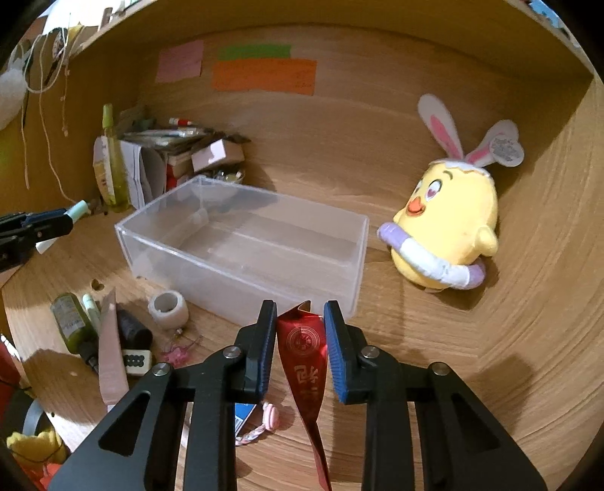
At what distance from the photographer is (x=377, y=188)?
374 mm

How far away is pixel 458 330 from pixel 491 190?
0.586 feet

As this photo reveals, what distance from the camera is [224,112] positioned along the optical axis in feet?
1.247

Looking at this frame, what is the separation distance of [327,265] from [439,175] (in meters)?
0.191

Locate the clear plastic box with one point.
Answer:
[245, 242]

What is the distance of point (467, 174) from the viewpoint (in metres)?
0.213

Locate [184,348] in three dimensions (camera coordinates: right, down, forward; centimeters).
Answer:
(-10.8, 9.2, 19.1)

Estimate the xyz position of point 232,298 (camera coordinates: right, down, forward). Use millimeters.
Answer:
(-57, 41, 197)

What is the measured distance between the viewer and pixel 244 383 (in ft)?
0.217

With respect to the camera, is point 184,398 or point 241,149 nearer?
point 184,398

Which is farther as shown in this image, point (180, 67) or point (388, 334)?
point (180, 67)

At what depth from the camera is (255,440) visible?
0.135 meters

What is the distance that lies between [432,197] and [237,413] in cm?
29.3

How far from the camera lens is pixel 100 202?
1.225 feet

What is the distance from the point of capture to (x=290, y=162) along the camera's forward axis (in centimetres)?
40.0

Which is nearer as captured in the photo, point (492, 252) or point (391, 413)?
point (391, 413)

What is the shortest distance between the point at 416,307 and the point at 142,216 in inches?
14.20

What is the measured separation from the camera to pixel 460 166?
0.727 feet
